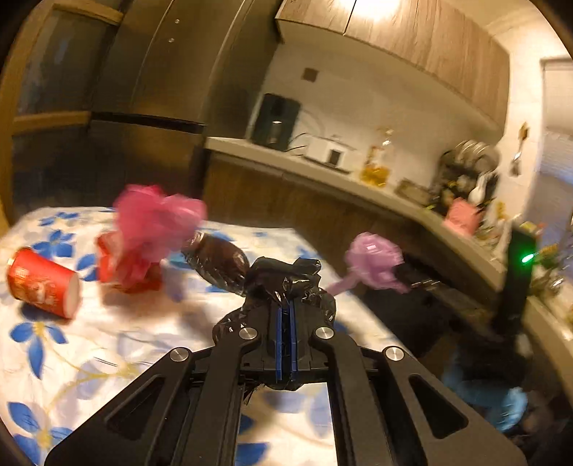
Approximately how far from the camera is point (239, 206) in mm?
948

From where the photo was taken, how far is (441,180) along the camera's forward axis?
4.138 ft

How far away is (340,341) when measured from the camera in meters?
0.072

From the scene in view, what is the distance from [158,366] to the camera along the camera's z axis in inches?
2.18

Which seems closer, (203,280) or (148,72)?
(203,280)

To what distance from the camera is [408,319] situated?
0.332 metres

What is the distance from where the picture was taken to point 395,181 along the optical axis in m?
1.375

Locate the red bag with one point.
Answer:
(156, 219)

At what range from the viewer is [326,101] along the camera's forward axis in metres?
1.228

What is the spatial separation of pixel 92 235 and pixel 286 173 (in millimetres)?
729

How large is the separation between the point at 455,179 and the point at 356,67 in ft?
3.211

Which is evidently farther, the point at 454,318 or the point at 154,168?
the point at 154,168

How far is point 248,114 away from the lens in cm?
122.5

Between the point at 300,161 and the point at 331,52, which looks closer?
the point at 300,161

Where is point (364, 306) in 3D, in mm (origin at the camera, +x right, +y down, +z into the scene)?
(148, 138, 392)

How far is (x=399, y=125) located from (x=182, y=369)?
1607 millimetres

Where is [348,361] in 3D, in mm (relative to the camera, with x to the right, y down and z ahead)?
(20, 41, 62)

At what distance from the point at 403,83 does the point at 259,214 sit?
1.269 m
